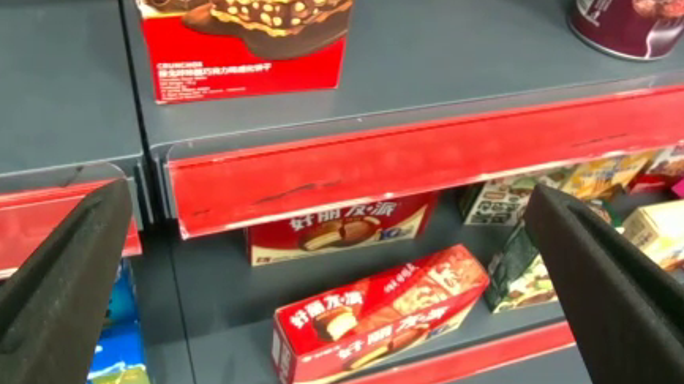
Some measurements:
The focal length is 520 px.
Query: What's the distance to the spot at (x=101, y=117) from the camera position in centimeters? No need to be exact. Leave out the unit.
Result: 18
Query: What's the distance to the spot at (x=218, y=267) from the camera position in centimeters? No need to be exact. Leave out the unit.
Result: 46
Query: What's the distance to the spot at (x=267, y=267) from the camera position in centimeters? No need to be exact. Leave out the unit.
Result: 47
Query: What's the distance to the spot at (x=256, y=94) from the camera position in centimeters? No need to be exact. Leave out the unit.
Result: 20
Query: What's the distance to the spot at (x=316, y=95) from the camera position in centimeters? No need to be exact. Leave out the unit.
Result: 20
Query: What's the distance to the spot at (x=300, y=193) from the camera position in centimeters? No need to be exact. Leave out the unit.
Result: 20
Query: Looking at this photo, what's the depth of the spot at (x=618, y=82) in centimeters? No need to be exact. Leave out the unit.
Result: 24
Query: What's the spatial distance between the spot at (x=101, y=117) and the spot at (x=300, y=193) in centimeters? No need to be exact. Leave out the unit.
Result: 8
